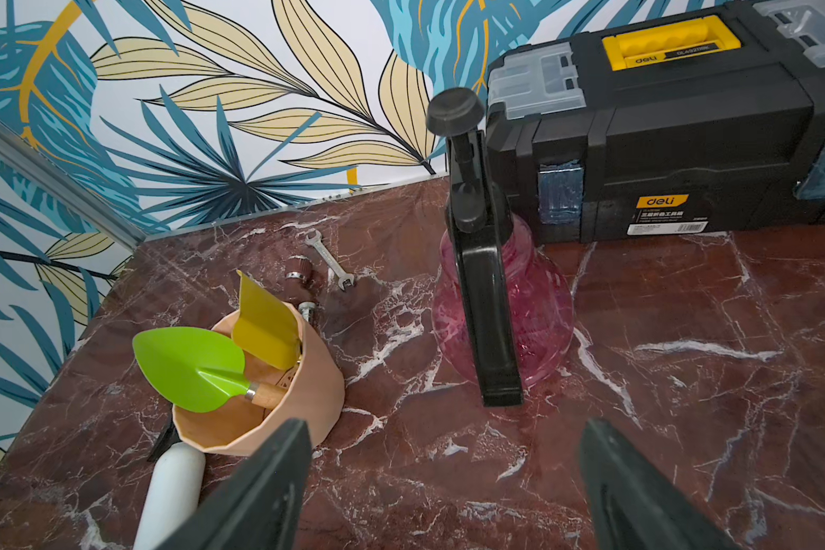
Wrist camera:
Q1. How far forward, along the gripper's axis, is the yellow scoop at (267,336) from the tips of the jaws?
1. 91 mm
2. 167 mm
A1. 2. 167 mm

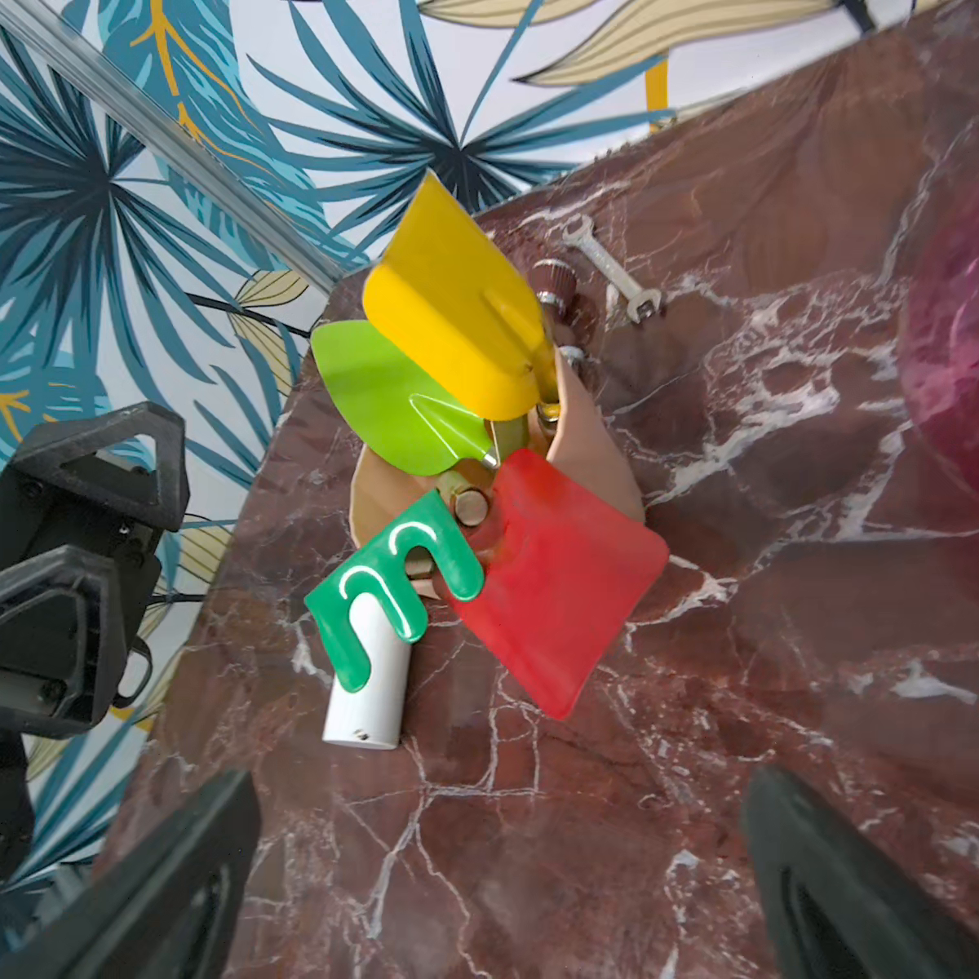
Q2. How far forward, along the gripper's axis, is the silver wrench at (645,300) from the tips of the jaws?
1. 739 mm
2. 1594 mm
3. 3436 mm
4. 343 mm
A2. 4. 343 mm

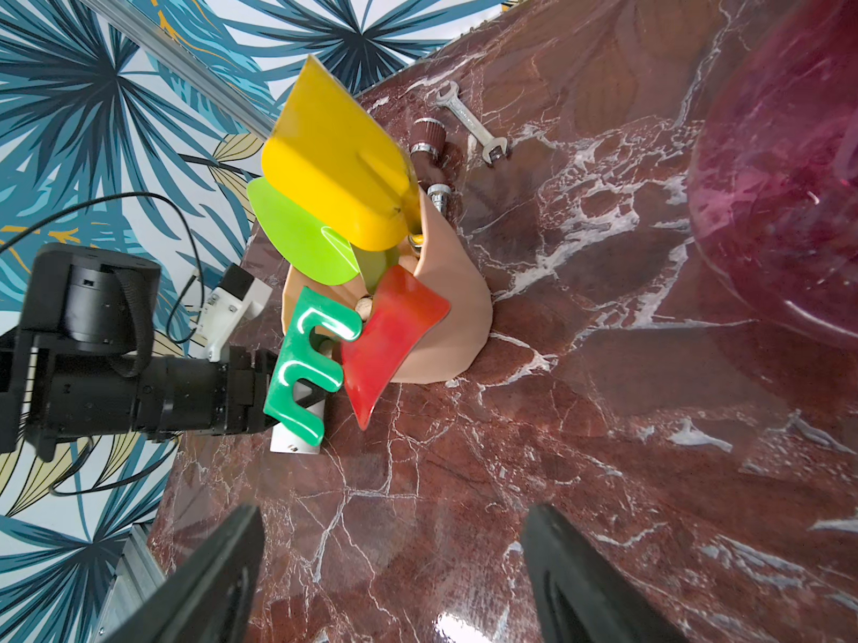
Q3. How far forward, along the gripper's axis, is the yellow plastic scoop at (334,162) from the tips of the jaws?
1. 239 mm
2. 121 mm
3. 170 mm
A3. 2. 121 mm

